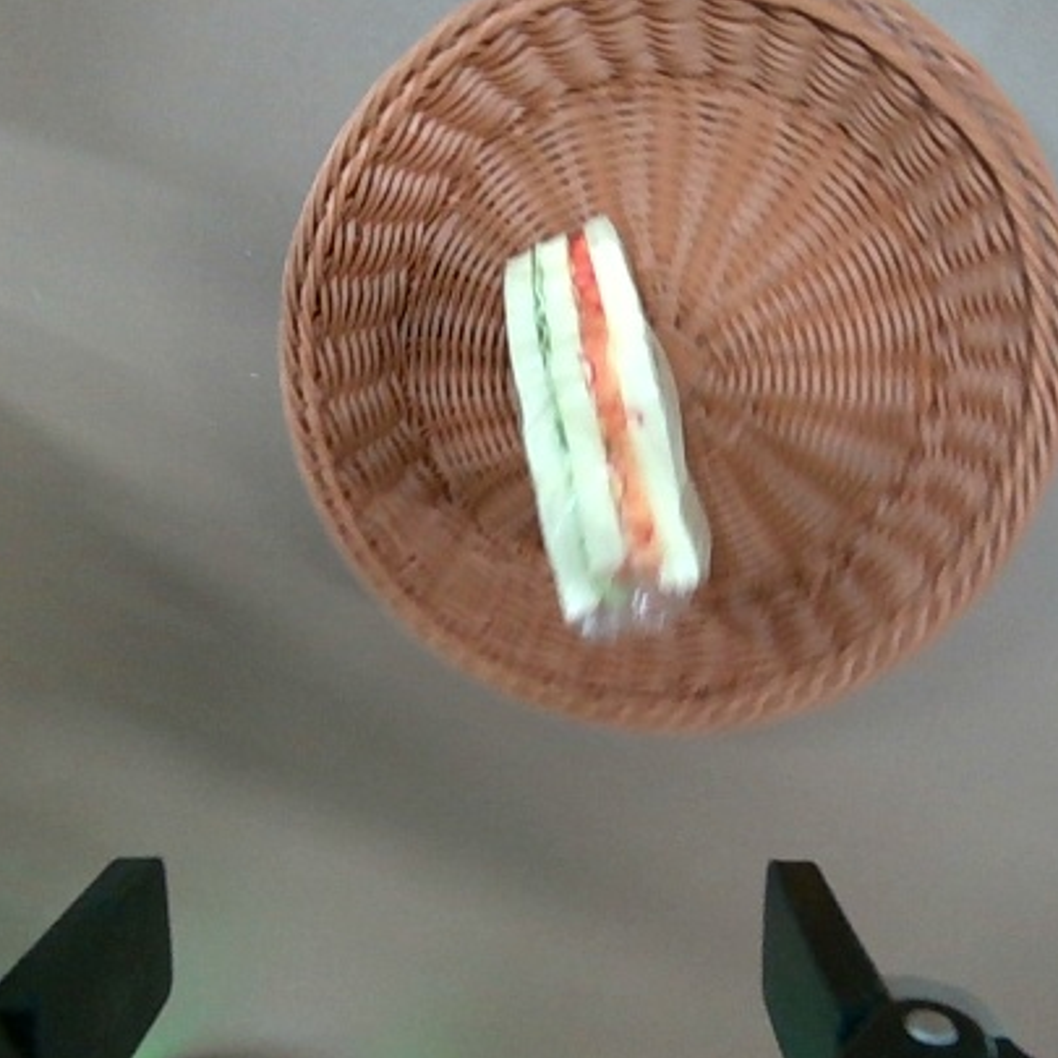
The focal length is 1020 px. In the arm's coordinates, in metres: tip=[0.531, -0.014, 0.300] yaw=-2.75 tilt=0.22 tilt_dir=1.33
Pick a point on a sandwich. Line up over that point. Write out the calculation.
Sandwich: pixel (607, 429)
Spot straight below the gripper: (585, 513)
Error right in the image ≈ 0.006 m
Error up in the image ≈ 0.025 m
Image right, in the arm's axes = (cos(yaw), sin(yaw)) = (cos(-2.75), sin(-2.75)) = (-0.924, -0.382)
Image up, in the arm's axes = (-sin(yaw), cos(yaw)) = (0.382, -0.924)
Move = error right × image right + error up × image up = 0.006 × (-0.924, -0.382) + 0.025 × (0.382, -0.924) = (0.004, -0.025) m
Target = tip + move = (0.531, -0.014) + (0.004, -0.025) = (0.535, -0.039) m
Distance to move = √(0.004² + (-0.025)²) = 0.025 m
Lined up to begin with (within 0.02 m)? 0.025 ≥ 0.02, so no
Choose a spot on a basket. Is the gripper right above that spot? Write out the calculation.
Basket: pixel (858, 252)
Spot straight below the gripper: (585, 513)
Error right in the image ≈ 0.097 m
Error up in the image ≈ 0.079 m
Image right, in the arm's axes = (cos(yaw), sin(yaw)) = (cos(-2.75), sin(-2.75)) = (-0.924, -0.382)
Image up, in the arm's axes = (-sin(yaw), cos(yaw)) = (0.382, -0.924)
Move = error right × image right + error up × image up = 0.097 × (-0.924, -0.382) + 0.079 × (0.382, -0.924) = (-0.059, -0.110) m
Target = tip + move = (0.531, -0.014) + (-0.059, -0.110) = (0.472, -0.124) m
Distance to move = √((-0.059)² + (-0.110)²) = 0.125 m
Lined up (within 0.02 m)? 0.125 ≥ 0.02, so no
